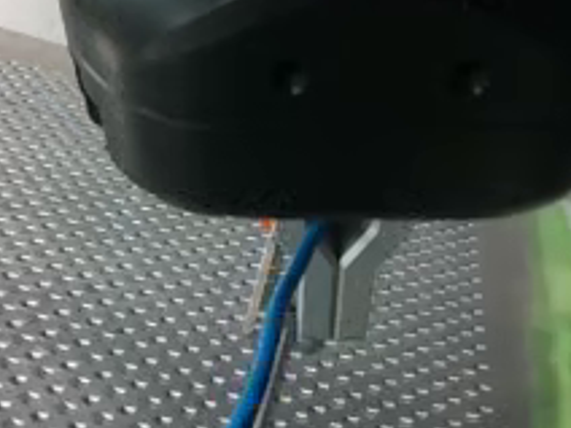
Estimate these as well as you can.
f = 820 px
Where along the depth axis is the spot at pixel (65, 152), counting from the camera? 638 millimeters
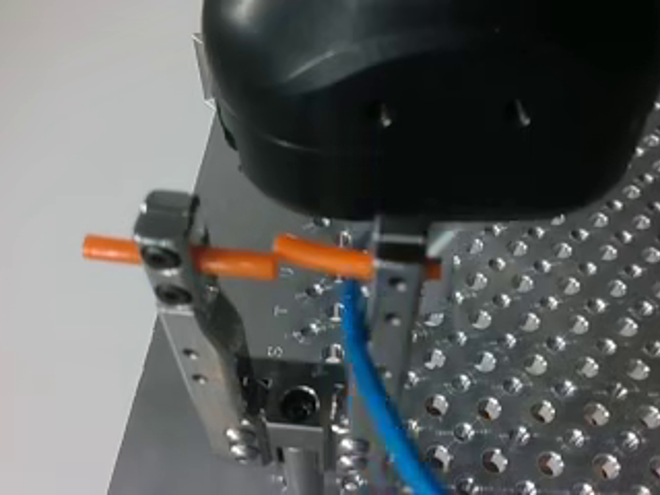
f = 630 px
Where along the depth axis is the spot at pixel (64, 42), counting from the camera? 389 millimeters
